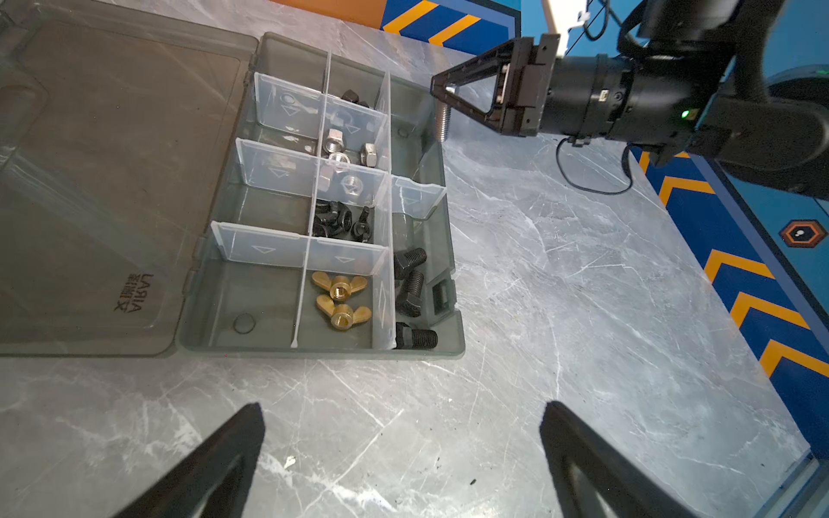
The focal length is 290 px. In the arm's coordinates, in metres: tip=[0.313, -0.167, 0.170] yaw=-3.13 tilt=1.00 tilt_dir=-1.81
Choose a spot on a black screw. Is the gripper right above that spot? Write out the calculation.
Black screw: at (412, 339)
Spot straight below the gripper: (327, 421)
Offset right in the picture ≈ 0.062 m
Offset up in the picture ≈ 0.057 m
Picture right, in the arm's axes = (cos(yaw), sin(yaw)) = (cos(-3.13), sin(-3.13)) = (-1.000, -0.012)
Picture up, in the arm's axes = (-sin(yaw), cos(yaw)) = (0.012, -1.000)
Move = offset right × picture right + offset up × picture up = 0.062 × (-1.000, -0.012) + 0.057 × (0.012, -1.000) = (-0.061, -0.058) m
New position = tip + move = (0.313, -0.167) + (-0.061, -0.058) = (0.252, -0.225) m
Length of the move = √((-0.061)² + (-0.058)²) = 0.084 m
Lined up (within 0.02 m)? 0.084 ≥ 0.02, so no
